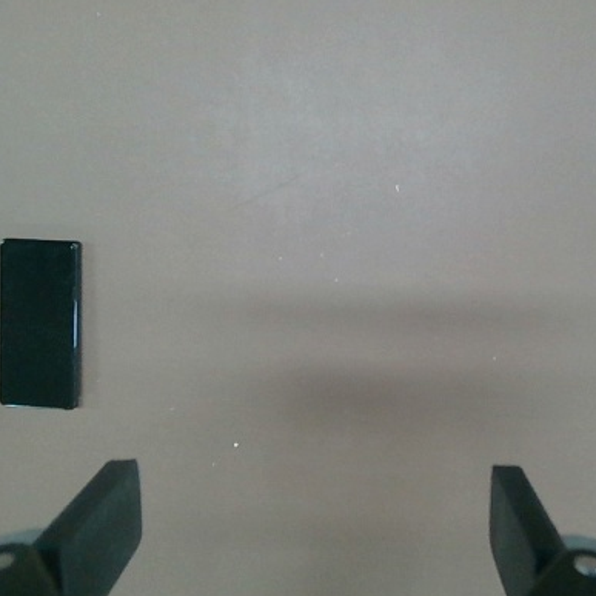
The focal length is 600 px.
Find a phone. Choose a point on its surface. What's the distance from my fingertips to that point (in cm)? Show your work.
Where the fingertips would meet: pixel (321, 478), depth ≈ 16.4 cm
Phone: pixel (40, 270), depth ≈ 54.6 cm
Ahead = object depth - fingertip depth = 54.6 - 16.4 = 38.2 cm
Right of the fingertips ≈ -28.5 cm
Down from the fingertips ≈ -5.1 cm
Total distance = sqrt(ahead^2 + right^2 + down^2) = sqrt(38.2^2 + (-28.5)^2 + (-5.1)^2) = 47.9 cm
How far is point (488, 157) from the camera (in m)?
0.537
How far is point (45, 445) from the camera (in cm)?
56.9
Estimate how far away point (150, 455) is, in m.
0.568
